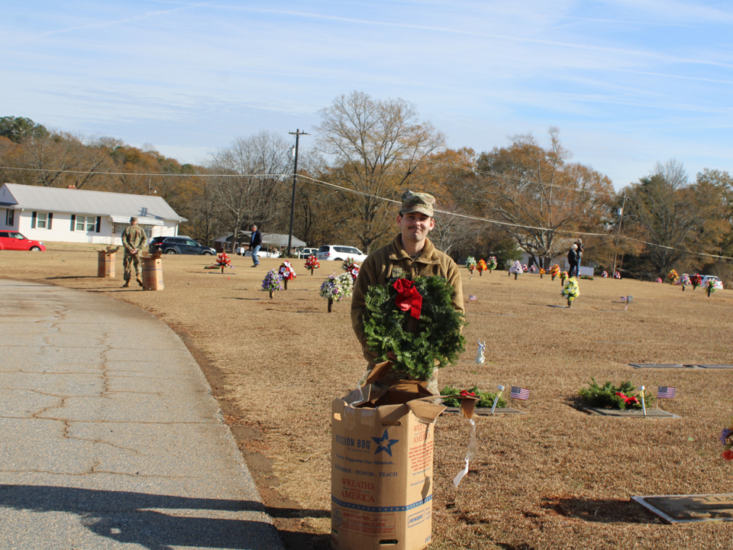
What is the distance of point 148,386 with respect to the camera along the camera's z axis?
7.25 meters

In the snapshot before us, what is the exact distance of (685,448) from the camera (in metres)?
5.45

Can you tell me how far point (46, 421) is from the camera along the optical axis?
5.62 metres

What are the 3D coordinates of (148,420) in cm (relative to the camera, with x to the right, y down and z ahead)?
(-197, 132, 591)

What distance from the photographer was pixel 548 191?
6996 cm

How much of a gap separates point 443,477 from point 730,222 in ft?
264

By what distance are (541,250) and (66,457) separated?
218 ft

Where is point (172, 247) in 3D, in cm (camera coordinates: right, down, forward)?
(-1532, -215, 5172)

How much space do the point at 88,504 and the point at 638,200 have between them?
7775cm

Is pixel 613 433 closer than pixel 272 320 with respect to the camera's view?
Yes

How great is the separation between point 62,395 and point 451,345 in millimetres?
4578

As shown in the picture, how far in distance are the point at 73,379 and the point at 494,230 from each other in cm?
6826

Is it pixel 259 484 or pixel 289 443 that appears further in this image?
pixel 289 443

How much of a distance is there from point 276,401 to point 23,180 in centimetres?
7491

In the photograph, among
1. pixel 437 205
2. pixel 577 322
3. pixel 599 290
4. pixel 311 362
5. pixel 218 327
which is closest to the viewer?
pixel 311 362

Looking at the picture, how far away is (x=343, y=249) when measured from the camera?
54.6 meters

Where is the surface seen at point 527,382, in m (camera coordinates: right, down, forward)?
(2.06, 1.37, 8.30)

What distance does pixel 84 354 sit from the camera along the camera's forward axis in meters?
8.90

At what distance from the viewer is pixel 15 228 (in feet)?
180

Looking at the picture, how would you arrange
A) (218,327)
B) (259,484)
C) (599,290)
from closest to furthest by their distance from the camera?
(259,484)
(218,327)
(599,290)

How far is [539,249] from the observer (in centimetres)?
6835

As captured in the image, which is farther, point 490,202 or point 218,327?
point 490,202

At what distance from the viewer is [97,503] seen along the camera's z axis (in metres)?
3.96
